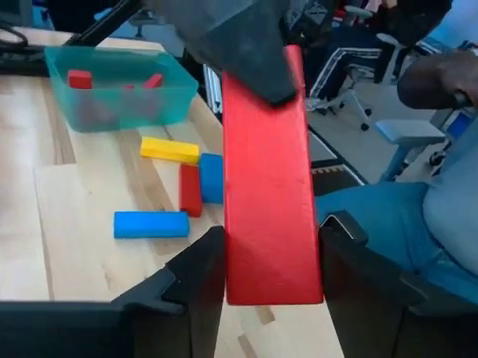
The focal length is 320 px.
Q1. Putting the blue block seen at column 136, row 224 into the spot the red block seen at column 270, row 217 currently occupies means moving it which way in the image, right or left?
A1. right

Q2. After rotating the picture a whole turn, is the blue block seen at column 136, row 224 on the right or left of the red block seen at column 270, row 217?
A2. left

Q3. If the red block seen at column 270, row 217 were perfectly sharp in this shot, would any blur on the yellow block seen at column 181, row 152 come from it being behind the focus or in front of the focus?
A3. behind the focus

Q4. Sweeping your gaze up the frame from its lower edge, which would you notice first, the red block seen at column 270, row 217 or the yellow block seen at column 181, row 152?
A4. the red block

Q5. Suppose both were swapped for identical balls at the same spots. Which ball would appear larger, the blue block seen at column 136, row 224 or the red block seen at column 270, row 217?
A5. the red block

